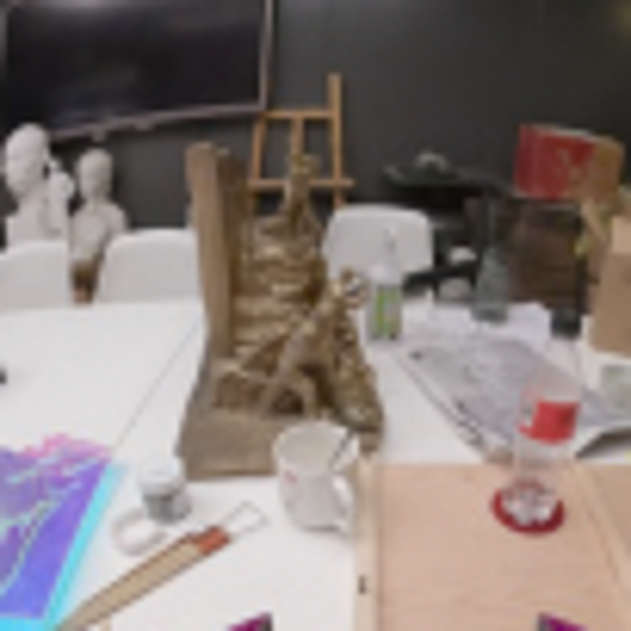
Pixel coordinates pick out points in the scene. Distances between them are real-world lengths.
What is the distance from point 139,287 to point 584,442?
1.36 meters

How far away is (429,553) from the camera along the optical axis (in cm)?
50.6

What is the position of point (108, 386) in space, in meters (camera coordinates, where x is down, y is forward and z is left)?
(0.108, 0.892, 0.365)

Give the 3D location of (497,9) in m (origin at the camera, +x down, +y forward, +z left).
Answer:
(-1.515, 2.169, -0.765)

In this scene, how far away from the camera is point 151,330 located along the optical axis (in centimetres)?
111.9

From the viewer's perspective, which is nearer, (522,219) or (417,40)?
(522,219)

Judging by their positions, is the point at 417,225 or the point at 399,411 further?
the point at 417,225

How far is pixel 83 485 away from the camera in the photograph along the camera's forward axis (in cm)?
58.4

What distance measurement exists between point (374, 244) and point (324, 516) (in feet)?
4.80

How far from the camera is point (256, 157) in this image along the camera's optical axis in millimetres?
2457

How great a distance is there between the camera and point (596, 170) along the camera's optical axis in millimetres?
2007

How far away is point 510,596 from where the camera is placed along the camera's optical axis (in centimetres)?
44.2

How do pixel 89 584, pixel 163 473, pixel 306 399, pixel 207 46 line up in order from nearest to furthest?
pixel 89 584, pixel 163 473, pixel 306 399, pixel 207 46

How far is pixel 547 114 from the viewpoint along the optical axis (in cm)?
233.1

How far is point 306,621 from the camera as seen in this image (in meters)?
0.44

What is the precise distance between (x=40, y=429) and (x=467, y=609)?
26.67 inches

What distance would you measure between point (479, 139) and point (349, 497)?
2278 mm

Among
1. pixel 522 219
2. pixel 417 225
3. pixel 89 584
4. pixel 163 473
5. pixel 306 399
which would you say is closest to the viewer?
pixel 89 584

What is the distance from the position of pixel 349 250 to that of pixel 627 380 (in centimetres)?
128.1

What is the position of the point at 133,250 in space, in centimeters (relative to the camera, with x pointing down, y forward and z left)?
(-21.6, 159.4, 56.3)

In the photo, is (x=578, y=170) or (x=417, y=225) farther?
(x=578, y=170)

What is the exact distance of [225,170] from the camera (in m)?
0.74

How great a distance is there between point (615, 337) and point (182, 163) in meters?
2.12
